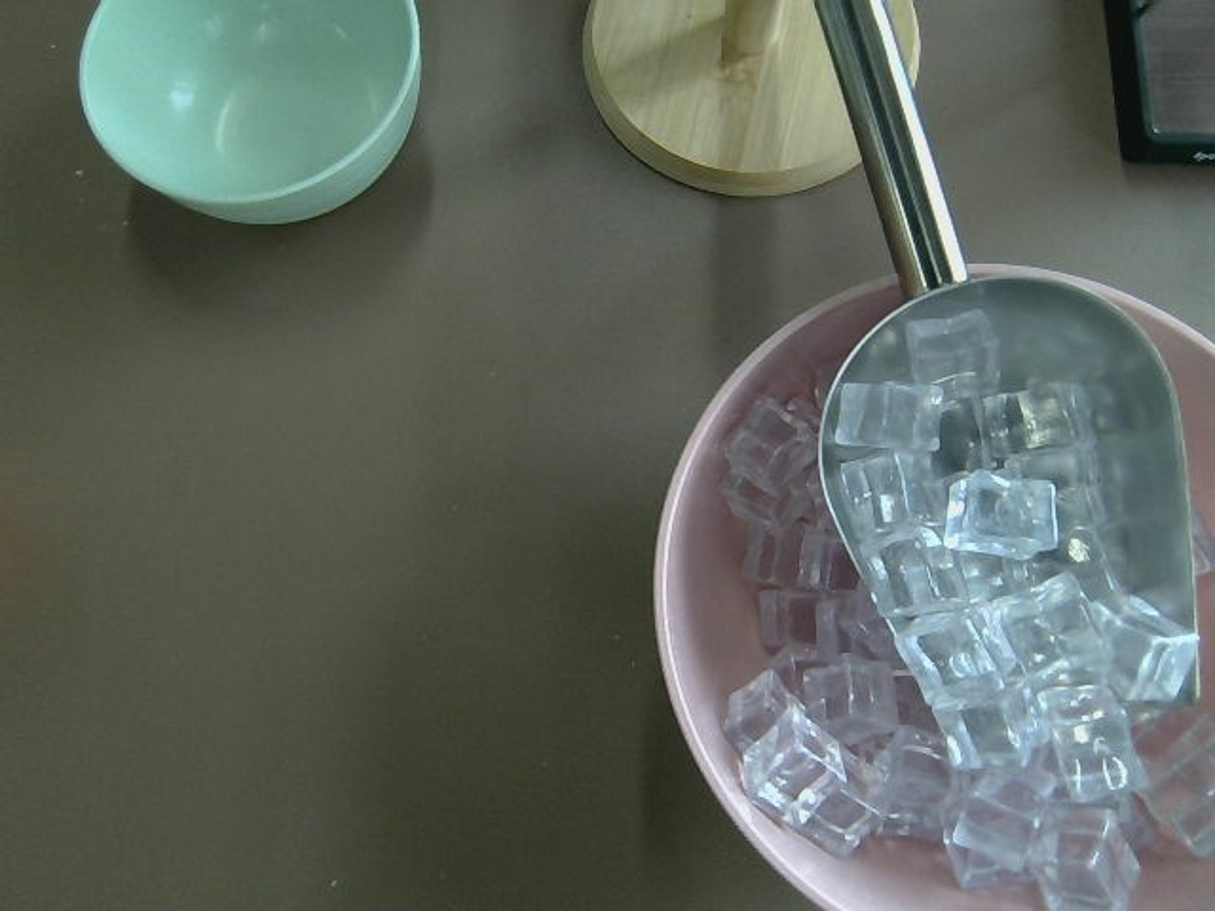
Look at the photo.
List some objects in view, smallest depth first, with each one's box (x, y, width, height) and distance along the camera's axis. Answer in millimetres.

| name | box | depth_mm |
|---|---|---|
| clear plastic ice cube | [1037, 685, 110, 118] | 241 |
| clear plastic ice cube | [1031, 807, 110, 104] | 241 |
| clear plastic ice cube | [932, 687, 112, 82] | 245 |
| clear plastic ice cube | [1094, 592, 106, 110] | 245 |
| clear plastic ice cube | [991, 573, 120, 116] | 248 |
| clear plastic ice cube | [896, 607, 125, 99] | 248 |
| clear plastic ice cube | [944, 471, 113, 89] | 251 |
| clear plastic ice cube | [860, 526, 106, 91] | 252 |
| metal scoop | [816, 0, 380, 630] | 255 |
| clear plastic ice cube | [839, 450, 105, 83] | 257 |
| clear plastic ice cube | [742, 706, 105, 116] | 260 |
| clear plastic ice cube | [981, 381, 113, 78] | 261 |
| clear plastic ice cube | [833, 381, 109, 71] | 262 |
| clear plastic ice cube | [906, 309, 94, 84] | 264 |
| clear plastic ice cube | [723, 668, 72, 85] | 277 |
| clear plastic ice cube | [803, 655, 95, 91] | 277 |
| pink bowl | [655, 266, 560, 645] | 289 |
| wooden stand | [583, 0, 336, 195] | 377 |
| mint green bowl | [80, 0, 340, 224] | 382 |

